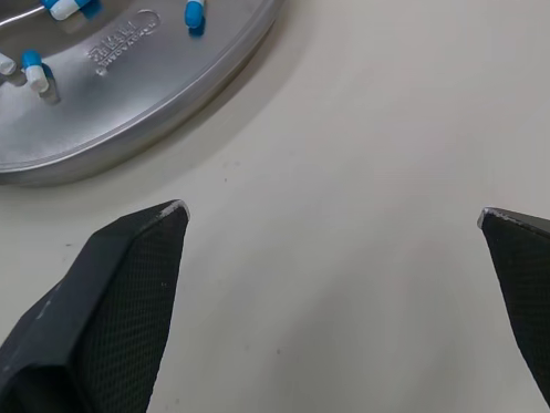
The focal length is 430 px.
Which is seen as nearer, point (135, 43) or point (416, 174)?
point (416, 174)

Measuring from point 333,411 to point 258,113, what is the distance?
0.111m

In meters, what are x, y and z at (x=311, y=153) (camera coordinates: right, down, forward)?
(0.014, -0.021, 0.167)

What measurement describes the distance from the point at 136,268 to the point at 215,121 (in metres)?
0.111

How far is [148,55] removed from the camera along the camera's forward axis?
0.189m

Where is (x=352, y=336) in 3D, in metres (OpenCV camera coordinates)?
(0.025, 0.041, 0.137)

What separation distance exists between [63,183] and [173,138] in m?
0.043

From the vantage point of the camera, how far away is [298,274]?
0.485 ft

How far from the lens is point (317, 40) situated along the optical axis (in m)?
0.186

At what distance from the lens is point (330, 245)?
151 millimetres

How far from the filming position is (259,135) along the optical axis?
0.561 ft

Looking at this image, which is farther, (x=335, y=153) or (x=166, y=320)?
(x=335, y=153)

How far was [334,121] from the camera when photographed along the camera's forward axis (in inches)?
6.74

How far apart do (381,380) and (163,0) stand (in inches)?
7.28

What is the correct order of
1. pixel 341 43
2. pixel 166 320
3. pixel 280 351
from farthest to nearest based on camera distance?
pixel 341 43 → pixel 280 351 → pixel 166 320

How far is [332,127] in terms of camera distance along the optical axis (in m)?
0.170

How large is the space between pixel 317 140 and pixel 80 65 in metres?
0.109

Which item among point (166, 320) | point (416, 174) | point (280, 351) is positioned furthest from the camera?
point (416, 174)

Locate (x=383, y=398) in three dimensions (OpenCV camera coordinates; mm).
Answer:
(32, 56, 126)

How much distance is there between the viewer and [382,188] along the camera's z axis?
0.520ft

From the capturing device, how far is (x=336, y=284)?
14.5 cm

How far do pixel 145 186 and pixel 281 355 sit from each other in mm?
80

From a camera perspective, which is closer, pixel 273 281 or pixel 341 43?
pixel 273 281
